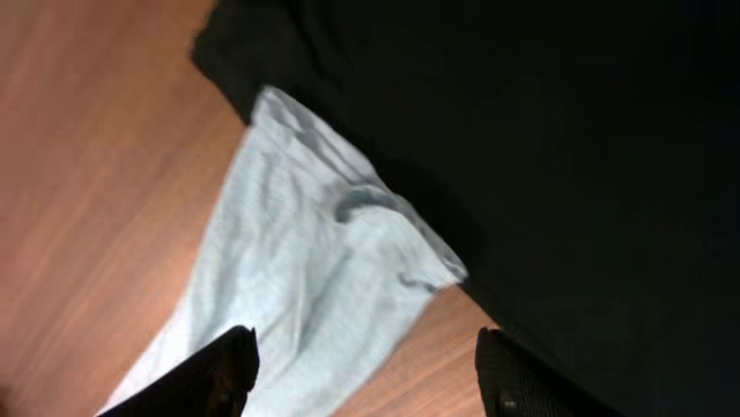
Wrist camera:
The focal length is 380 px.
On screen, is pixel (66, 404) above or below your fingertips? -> Below
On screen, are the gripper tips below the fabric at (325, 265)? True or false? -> True
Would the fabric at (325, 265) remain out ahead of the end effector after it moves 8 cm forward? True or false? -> True
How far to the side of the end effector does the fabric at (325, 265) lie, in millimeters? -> 33 left
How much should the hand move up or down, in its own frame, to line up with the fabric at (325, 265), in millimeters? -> 92 down
